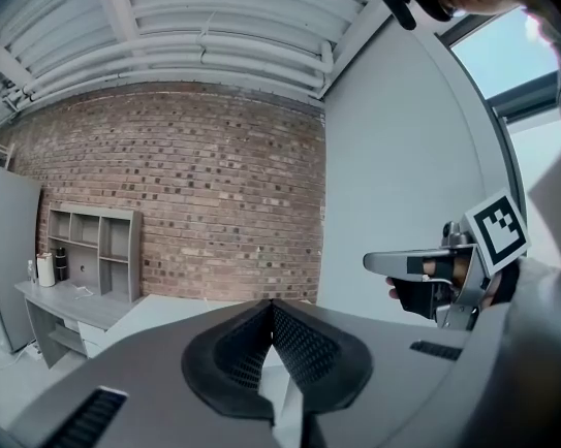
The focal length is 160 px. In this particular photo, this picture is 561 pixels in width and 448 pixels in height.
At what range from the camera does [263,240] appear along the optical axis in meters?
1.106

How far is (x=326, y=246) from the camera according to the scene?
1.226 metres

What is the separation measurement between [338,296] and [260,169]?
109.3 centimetres

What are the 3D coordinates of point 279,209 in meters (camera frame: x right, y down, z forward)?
(-0.007, -0.112, 1.155)

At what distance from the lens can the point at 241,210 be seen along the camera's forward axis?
1.063 meters

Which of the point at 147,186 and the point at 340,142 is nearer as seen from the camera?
the point at 147,186

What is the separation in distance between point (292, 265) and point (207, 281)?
24.97 inches

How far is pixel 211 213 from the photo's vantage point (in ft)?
3.269

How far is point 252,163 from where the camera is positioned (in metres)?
1.104

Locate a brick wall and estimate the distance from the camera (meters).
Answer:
(199, 191), 0.976 meters

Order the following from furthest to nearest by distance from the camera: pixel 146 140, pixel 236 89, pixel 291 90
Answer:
pixel 291 90 > pixel 236 89 > pixel 146 140

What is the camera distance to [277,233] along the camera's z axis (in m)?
1.140

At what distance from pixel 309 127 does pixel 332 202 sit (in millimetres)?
721

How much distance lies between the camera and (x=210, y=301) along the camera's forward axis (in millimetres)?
947

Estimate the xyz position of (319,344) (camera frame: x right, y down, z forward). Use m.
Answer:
(0.018, 0.053, 0.058)

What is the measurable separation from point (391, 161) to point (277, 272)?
103.9cm

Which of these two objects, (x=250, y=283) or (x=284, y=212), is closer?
(x=250, y=283)

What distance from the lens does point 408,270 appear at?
0.140m
